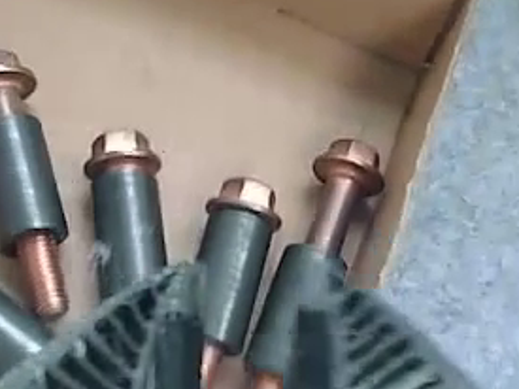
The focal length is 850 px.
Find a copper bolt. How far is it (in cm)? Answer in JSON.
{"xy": [348, 169], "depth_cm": 23.3}
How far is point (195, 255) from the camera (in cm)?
23.2
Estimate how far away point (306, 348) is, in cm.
11.2
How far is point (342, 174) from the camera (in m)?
0.234
